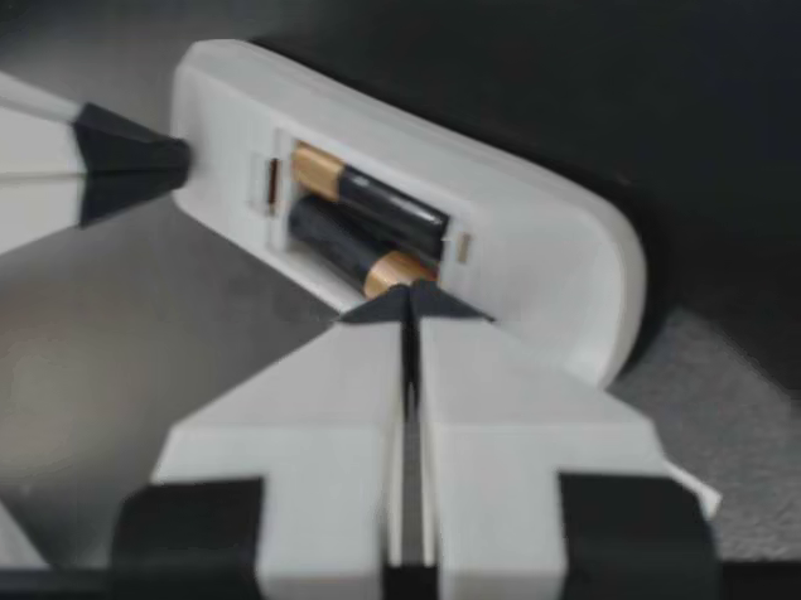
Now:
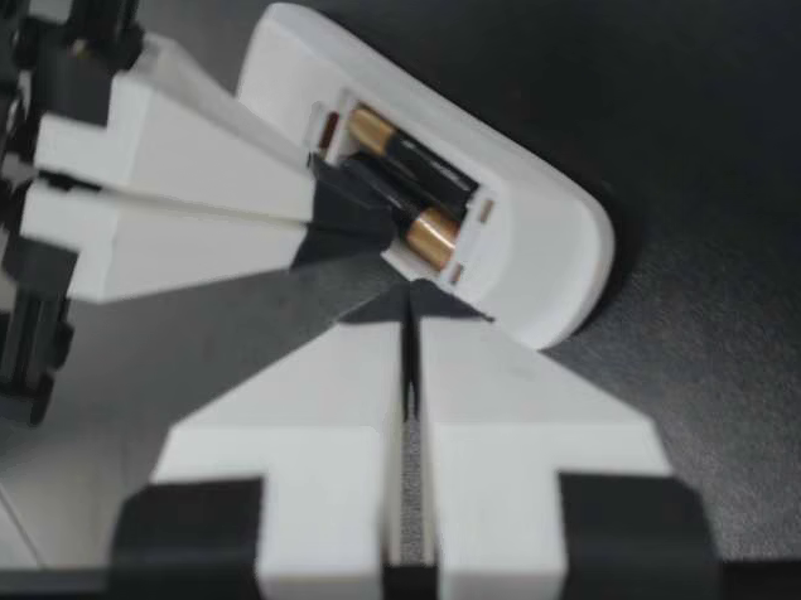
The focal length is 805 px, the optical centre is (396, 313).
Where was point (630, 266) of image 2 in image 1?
[670, 281]
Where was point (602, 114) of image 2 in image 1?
[593, 90]
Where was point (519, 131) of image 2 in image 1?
[497, 134]
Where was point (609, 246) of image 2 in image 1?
[637, 259]
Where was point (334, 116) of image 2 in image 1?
[275, 163]
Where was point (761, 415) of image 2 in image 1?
out of view
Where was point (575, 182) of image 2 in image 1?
[579, 184]
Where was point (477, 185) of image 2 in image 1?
[448, 218]
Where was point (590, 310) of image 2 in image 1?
[633, 344]
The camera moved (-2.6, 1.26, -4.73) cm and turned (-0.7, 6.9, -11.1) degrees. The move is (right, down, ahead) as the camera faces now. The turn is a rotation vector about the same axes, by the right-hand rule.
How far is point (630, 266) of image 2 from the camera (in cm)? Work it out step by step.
Same point in image 1: (670, 281)
Lens distortion: small
Corrected for the turn = (670, 281) rotated by (0.7, -6.9, 11.1) degrees = (568, 315)
Shift in x = 568 - 630 = -62 px
Pixels from centre = 568 - 396 = 172 px
Depth = (focal length · move right - pixels from centre · move ahead) / shift = (805 · (-2.6) - 172 · (-4.73)) / (-62) = (-2093 - (-813.56)) / (-62) = -1279.44 / (-62) = 20.6 cm
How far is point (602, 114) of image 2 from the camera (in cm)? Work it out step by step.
Same point in image 1: (593, 90)
Lens distortion: small
Corrected for the turn = (593, 90) rotated by (0.7, -6.9, 11.1) degrees = (533, 117)
Shift in x = 533 - 602 = -69 px
Pixels from centre = 533 - 396 = 137 px
Depth = (focal length · move right - pixels from centre · move ahead) / shift = (805 · (-2.6) - 137 · (-4.73)) / (-69) = (-2093 - (-648.01)) / (-69) = -1444.99 / (-69) = 20.9 cm
